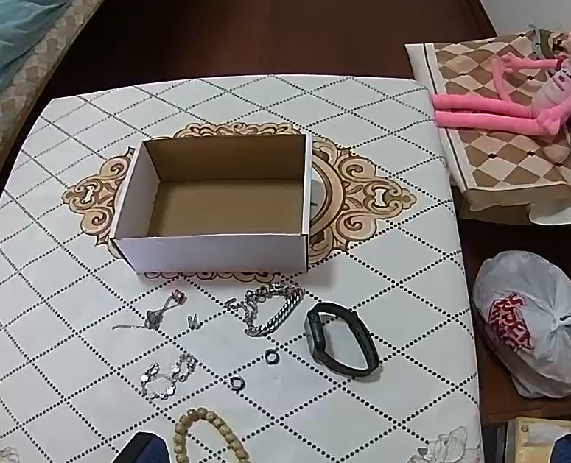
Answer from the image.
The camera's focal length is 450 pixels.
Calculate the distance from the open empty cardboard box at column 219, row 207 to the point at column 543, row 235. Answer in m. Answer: 0.742 meters
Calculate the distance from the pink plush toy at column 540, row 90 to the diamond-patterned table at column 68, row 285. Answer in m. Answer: 0.890 meters
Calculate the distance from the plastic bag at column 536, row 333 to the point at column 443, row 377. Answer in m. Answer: 0.385 meters
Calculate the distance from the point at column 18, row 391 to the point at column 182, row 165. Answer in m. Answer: 0.296 meters
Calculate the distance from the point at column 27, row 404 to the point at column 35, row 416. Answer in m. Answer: 0.017 meters
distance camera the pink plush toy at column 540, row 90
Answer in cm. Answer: 79.5 centimeters
